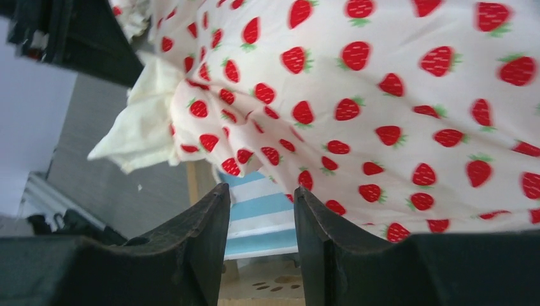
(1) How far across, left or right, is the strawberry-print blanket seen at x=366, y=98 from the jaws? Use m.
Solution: Right by 0.065 meters
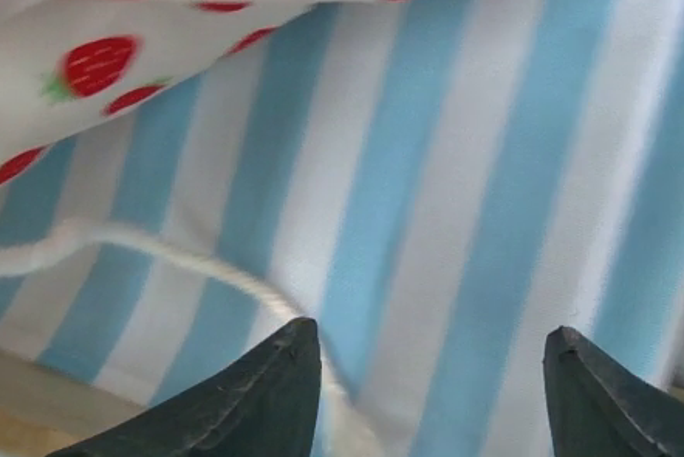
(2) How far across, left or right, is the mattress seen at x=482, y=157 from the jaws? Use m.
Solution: Right by 0.014 meters
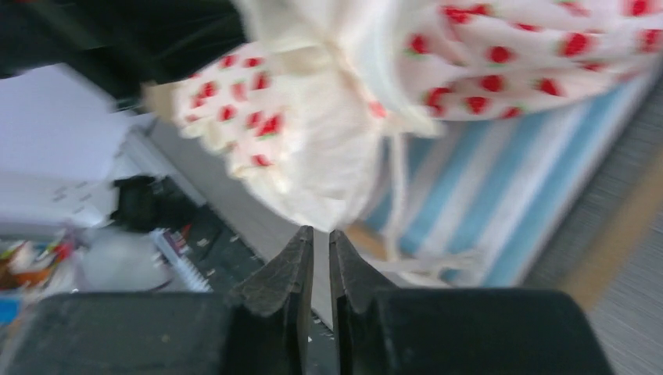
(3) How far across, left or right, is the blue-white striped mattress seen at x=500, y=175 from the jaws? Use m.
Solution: Right by 0.147 meters
